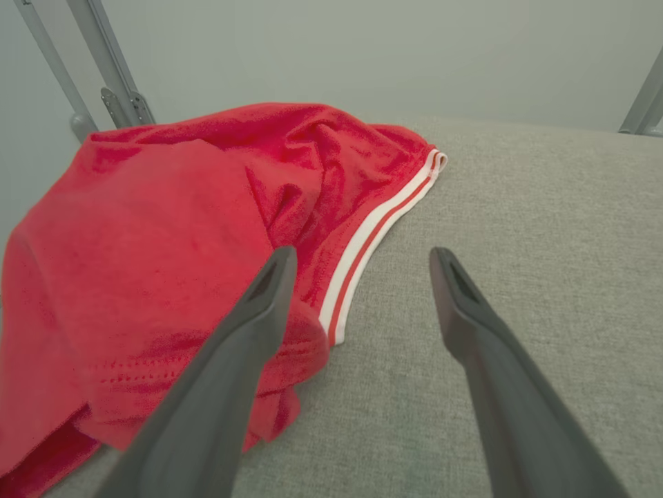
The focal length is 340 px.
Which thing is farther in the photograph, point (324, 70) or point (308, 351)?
point (324, 70)

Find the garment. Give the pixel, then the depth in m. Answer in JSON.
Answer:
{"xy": [152, 243], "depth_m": 0.137}

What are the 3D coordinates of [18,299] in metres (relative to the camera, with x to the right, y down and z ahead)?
(-0.127, 0.021, 0.141)

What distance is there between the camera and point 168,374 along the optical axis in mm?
117

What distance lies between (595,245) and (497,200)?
0.207ft

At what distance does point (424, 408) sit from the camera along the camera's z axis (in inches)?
5.53

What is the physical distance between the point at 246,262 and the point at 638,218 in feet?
0.795

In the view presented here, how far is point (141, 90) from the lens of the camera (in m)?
0.726

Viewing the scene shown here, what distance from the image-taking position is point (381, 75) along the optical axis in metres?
0.583

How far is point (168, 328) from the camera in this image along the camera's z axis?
119 mm

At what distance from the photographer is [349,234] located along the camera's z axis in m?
0.196

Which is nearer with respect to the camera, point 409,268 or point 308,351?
point 308,351

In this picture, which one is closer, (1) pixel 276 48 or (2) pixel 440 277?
(2) pixel 440 277

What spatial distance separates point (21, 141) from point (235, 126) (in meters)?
0.554

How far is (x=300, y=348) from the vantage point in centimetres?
12.4

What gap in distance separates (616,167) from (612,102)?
409mm

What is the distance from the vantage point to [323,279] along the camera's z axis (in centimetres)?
18.0

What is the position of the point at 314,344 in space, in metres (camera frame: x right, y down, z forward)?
(-0.006, 0.035, 0.125)
